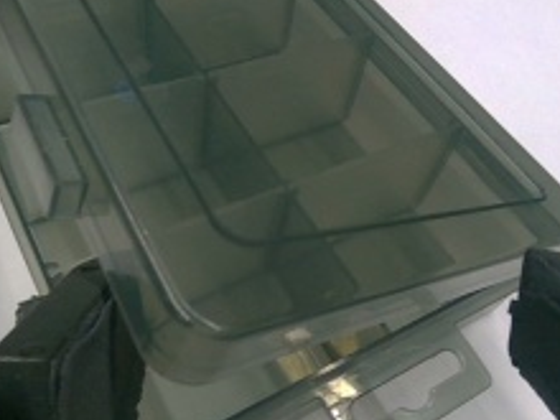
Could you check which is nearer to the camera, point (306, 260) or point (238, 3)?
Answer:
point (306, 260)
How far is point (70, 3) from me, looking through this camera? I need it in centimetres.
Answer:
18 cm
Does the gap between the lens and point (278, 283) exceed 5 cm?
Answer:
yes
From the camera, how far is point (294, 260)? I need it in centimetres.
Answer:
14 cm
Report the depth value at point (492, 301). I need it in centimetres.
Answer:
14 cm
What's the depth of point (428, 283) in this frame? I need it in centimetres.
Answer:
13 cm
